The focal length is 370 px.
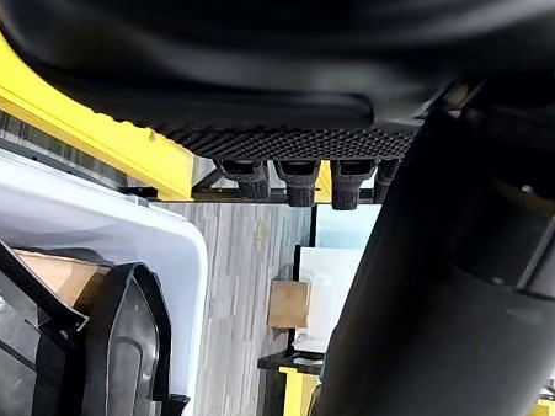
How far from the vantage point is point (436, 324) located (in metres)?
0.06

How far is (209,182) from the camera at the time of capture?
0.95 metres

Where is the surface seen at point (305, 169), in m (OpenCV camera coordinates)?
(0.010, -0.013, 0.131)

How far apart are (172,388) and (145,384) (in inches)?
1.49

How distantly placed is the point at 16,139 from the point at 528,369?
2.841 ft

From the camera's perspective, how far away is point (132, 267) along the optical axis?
0.42 metres

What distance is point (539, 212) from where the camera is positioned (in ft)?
0.15

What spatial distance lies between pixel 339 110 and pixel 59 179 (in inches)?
11.10

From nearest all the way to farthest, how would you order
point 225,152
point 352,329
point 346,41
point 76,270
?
point 346,41 → point 352,329 → point 225,152 → point 76,270

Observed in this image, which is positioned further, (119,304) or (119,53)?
(119,304)

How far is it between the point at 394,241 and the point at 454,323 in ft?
0.05

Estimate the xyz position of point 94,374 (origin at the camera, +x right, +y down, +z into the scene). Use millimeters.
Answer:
(-171, 158, 368)

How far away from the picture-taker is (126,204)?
0.35 meters

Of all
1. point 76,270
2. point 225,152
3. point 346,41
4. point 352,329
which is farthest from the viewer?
point 76,270

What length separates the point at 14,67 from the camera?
0.53 meters

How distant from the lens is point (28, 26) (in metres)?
0.06

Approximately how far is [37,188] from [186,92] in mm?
264

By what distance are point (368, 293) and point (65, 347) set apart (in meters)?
0.37

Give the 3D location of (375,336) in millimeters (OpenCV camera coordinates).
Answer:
(18, 24, 65)

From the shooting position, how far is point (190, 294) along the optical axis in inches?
18.02

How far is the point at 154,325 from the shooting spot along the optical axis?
1.439 feet

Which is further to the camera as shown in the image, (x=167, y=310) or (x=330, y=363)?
(x=167, y=310)

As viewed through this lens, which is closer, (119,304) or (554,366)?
(554,366)
